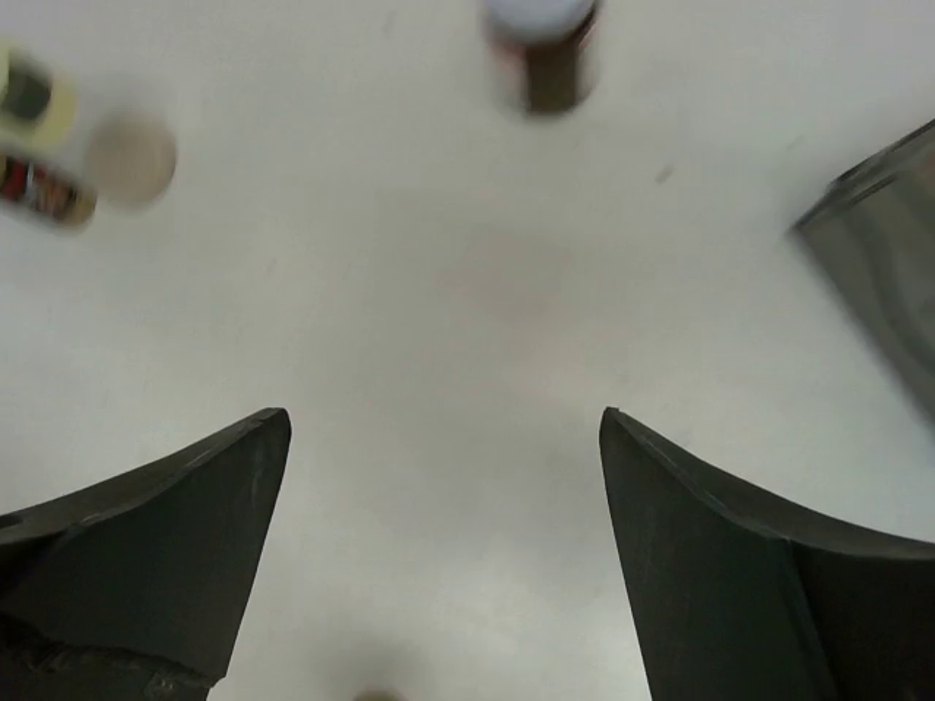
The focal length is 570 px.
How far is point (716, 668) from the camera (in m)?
0.08
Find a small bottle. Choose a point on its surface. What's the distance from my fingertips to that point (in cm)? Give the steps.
Where the fingertips would meet: at (443, 423), depth ~ 14.9 cm
Small bottle: at (541, 40), depth ~ 28.5 cm
Forward = object depth - fingertip depth = 28.5 - 14.9 = 13.6 cm
Right of the fingertips ~ 4.3 cm
Down from the fingertips ~ -17.7 cm
Straight-line distance = sqrt(forward**2 + right**2 + down**2) = sqrt(13.6**2 + 4.3**2 + (-17.7)**2) = 22.7 cm
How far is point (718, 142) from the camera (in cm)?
32.6
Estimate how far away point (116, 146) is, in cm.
37.9
